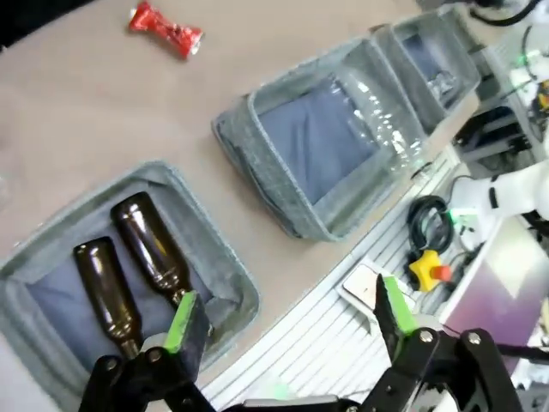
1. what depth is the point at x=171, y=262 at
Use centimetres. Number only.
34.0
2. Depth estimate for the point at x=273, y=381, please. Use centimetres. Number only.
54.9
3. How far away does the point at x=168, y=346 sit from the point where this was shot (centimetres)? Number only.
10.3
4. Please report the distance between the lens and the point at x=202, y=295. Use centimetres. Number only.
39.1
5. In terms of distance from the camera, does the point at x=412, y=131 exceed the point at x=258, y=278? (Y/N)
Y
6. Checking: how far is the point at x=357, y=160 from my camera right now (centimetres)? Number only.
51.6
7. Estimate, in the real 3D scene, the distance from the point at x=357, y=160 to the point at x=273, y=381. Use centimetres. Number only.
44.5
